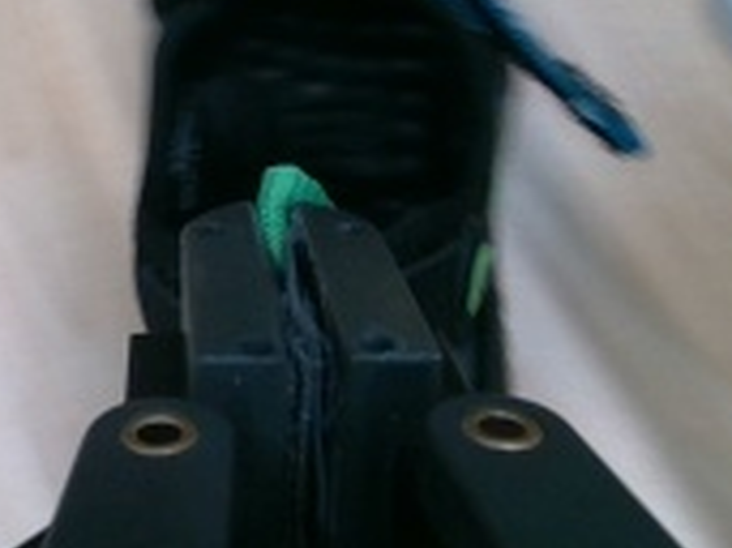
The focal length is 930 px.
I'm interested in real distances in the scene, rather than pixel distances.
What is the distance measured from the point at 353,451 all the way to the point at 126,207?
0.153 metres

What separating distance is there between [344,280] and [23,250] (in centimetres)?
14.5

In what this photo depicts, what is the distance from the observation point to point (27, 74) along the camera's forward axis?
0.229 meters

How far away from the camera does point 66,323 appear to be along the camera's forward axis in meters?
0.209

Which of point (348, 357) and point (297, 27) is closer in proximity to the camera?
point (348, 357)

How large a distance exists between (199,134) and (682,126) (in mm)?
139

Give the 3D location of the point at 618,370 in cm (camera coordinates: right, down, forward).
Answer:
(5.5, 2.1, 22.4)

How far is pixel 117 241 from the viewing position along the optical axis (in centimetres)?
21.7

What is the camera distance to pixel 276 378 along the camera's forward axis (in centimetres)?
8.0

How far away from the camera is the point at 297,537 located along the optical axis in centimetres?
8.4

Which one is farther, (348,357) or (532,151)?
(532,151)

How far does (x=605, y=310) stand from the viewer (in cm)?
22.8

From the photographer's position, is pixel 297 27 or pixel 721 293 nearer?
pixel 297 27

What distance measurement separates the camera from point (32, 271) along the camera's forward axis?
21.1 cm

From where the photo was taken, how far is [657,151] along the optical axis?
0.244 m

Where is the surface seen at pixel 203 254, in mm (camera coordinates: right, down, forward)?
(-17, -2, 98)

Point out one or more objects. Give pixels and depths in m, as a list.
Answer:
- sandal (340,23): 0.160 m
